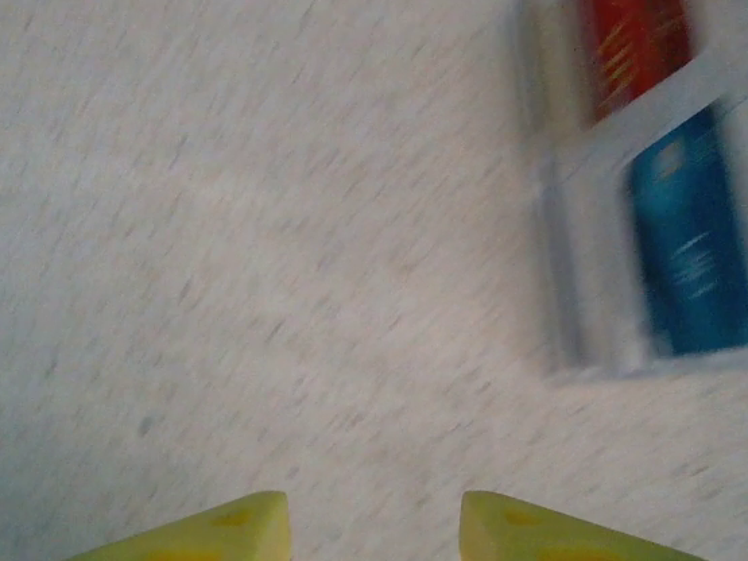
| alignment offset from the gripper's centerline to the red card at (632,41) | right by 10.4cm, up by 8.0cm |
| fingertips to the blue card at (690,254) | 16.3cm |
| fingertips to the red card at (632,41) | 21.3cm |
